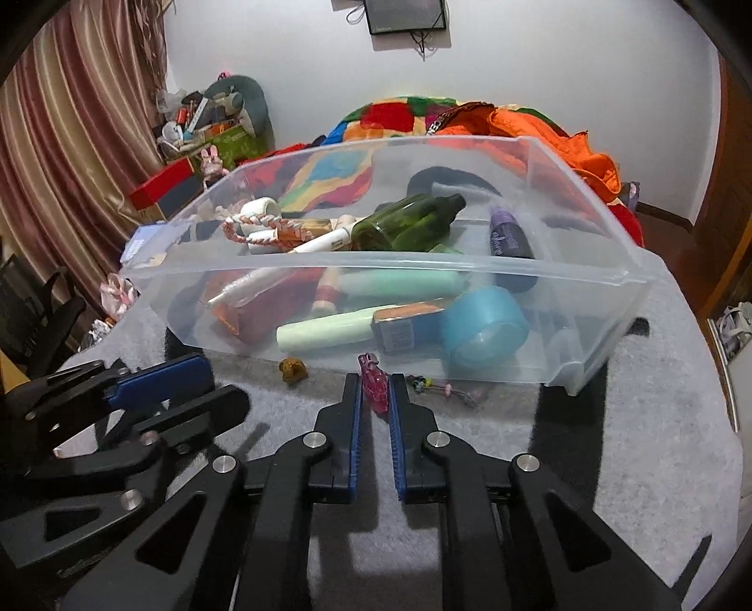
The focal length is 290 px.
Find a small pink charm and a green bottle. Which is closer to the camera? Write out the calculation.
Small pink charm: at (375, 383), depth ≈ 12.2 cm
Green bottle: at (404, 223), depth ≈ 16.4 cm
Depths: 12.2 < 16.4
Closer to the camera: small pink charm
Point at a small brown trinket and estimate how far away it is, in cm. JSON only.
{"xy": [293, 369], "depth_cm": 14.0}
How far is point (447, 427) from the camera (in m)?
0.12
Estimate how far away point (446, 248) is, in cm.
17.5
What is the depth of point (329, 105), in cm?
141.7
